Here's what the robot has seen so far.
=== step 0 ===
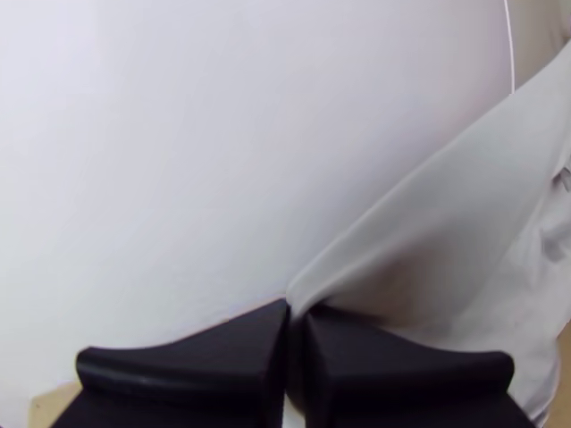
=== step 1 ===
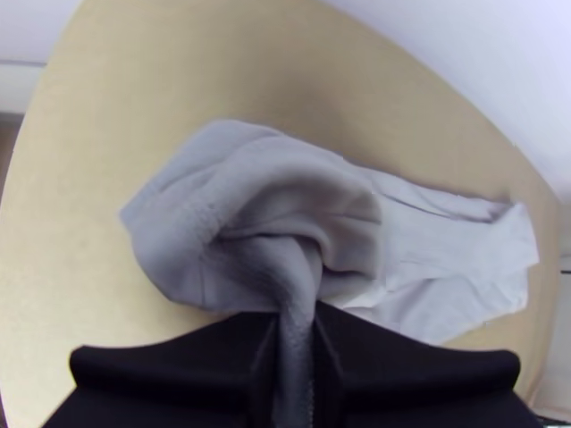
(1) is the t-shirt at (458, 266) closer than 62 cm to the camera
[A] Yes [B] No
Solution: A
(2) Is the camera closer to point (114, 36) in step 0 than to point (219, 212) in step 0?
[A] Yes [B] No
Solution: A
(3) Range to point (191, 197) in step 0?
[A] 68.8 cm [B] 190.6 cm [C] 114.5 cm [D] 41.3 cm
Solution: D
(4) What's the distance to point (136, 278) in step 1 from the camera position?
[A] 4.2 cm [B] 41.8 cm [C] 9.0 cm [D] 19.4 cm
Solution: D
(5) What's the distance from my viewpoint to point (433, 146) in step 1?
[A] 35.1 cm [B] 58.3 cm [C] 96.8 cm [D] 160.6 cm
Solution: A
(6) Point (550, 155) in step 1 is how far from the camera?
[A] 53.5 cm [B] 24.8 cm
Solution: A
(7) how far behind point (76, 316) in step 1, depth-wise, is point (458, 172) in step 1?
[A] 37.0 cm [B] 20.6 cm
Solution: B
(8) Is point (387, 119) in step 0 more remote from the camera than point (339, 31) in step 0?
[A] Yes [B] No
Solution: A
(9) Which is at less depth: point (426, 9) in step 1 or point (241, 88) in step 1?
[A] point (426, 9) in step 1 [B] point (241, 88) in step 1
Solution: B
